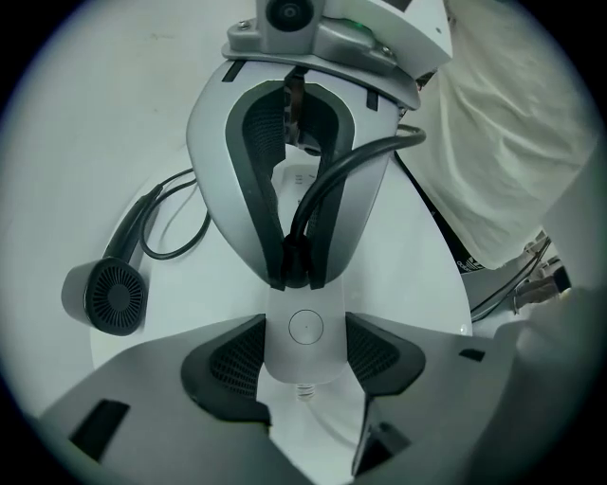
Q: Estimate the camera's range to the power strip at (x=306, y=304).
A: 7.0 centimeters
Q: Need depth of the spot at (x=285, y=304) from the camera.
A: 7.0 centimeters
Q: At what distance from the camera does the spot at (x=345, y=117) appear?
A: 6.7 centimeters
